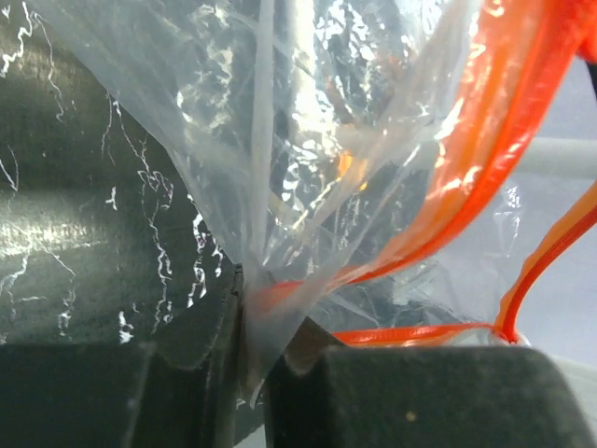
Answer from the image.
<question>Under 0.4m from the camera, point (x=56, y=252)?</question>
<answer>yes</answer>
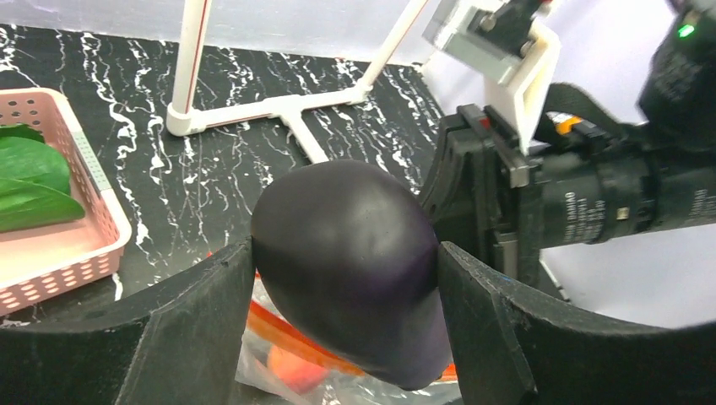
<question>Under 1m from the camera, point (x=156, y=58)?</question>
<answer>yes</answer>
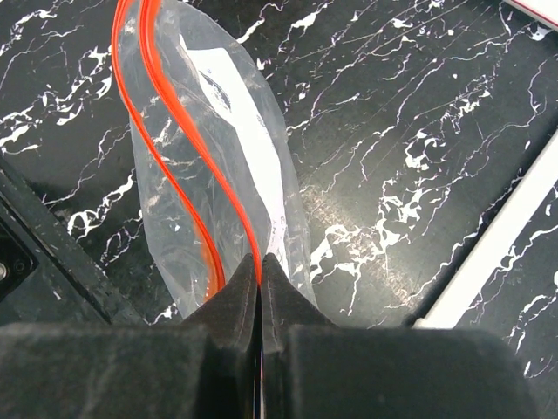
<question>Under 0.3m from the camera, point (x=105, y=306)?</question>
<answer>no</answer>
